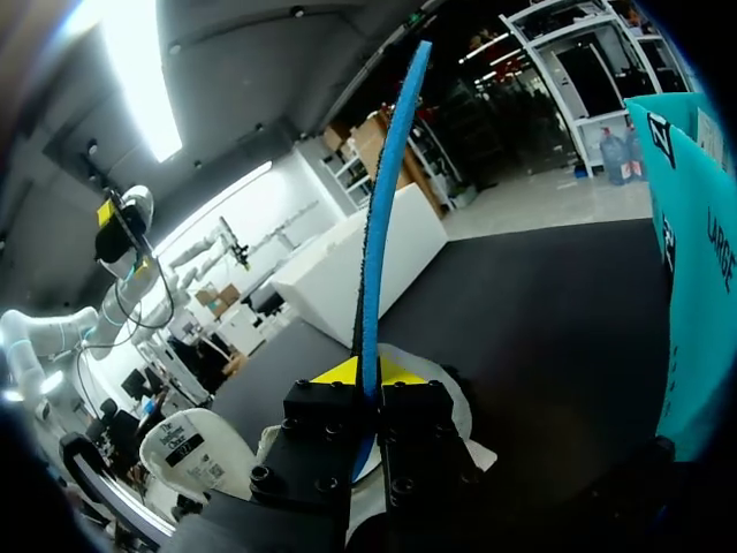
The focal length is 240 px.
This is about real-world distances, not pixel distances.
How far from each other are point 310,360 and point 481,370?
0.322m

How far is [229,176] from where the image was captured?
3979 mm

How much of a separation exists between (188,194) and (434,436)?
17.211 feet

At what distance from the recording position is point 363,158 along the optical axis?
3.496 m

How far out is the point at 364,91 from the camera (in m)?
3.631

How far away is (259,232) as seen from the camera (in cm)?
427.8

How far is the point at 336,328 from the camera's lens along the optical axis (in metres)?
0.364

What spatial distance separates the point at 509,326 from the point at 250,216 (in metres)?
4.821

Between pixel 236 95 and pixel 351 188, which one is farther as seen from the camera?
pixel 351 188

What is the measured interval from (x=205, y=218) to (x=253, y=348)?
2.643 metres

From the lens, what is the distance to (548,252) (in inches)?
10.36

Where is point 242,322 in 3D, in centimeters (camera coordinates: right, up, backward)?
(-194.7, -76.7, -330.7)

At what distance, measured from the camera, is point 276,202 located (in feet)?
14.636

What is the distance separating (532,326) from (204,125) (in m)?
4.421

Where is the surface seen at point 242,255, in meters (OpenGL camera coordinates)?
(-0.867, 0.112, -1.495)

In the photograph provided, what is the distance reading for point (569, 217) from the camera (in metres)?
1.430

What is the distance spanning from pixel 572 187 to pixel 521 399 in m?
2.605

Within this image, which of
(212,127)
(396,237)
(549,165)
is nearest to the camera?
(396,237)

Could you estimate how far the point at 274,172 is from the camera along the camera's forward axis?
4.451 metres

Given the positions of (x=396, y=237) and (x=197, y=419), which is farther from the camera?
(x=396, y=237)

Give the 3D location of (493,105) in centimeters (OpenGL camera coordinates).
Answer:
(179.6, 242.4, -261.5)

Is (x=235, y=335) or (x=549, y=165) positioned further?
(x=235, y=335)

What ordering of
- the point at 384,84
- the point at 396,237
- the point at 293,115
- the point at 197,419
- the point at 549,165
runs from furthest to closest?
the point at 293,115, the point at 384,84, the point at 549,165, the point at 396,237, the point at 197,419
